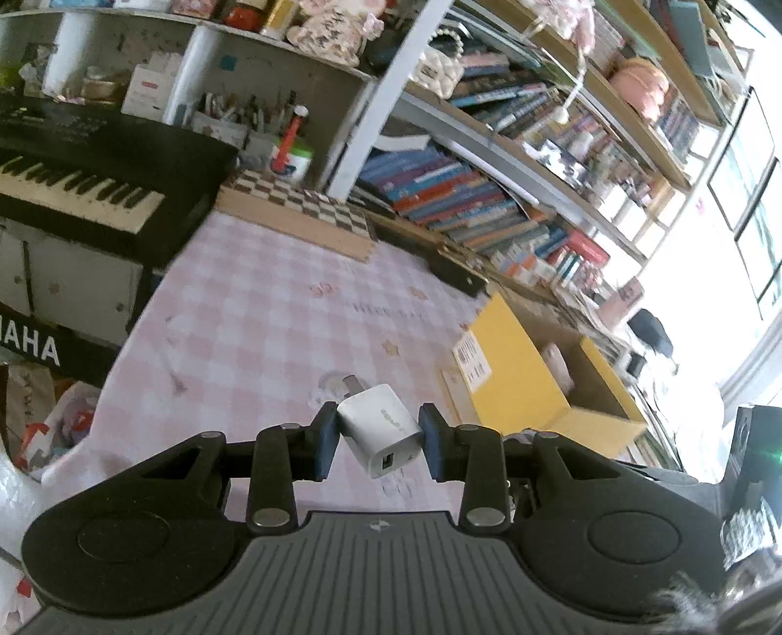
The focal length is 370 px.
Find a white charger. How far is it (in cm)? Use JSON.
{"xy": [381, 433], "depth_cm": 12.9}
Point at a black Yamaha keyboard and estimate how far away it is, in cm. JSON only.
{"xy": [104, 195], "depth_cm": 39.2}
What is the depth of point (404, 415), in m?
0.135
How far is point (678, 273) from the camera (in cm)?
133.6
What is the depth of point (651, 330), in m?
1.263
